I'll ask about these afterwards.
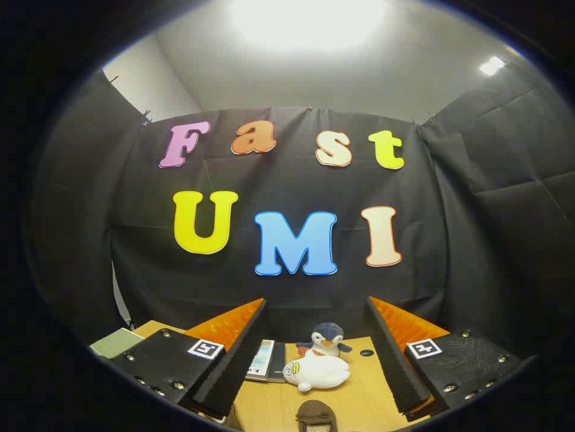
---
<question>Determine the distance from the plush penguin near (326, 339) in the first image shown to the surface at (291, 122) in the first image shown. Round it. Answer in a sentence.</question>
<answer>It comes to 116 centimetres.</answer>
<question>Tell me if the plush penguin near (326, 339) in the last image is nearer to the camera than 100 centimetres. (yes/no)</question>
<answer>yes</answer>
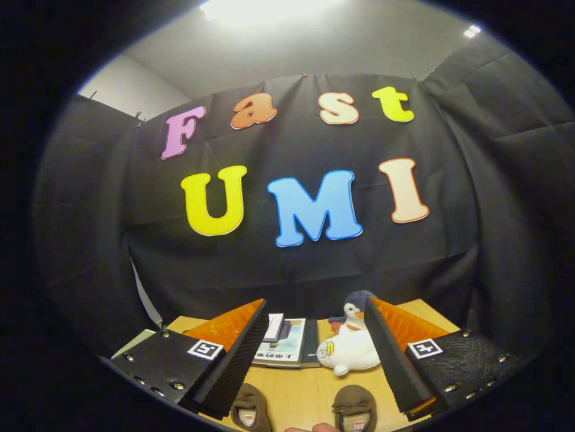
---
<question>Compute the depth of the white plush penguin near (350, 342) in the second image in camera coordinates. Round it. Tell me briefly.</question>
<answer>Roughly 38 centimetres from the viewpoint.</answer>
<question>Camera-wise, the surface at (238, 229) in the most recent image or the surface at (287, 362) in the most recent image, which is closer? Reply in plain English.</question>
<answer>The surface at (287, 362) in the most recent image, by the look of it.</answer>
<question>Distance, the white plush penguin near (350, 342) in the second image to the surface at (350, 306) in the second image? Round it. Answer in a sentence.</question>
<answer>That's roughly 12 centimetres.</answer>
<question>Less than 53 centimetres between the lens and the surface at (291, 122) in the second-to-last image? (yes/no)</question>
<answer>no</answer>
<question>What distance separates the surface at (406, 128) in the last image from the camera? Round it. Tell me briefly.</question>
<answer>71 centimetres.</answer>
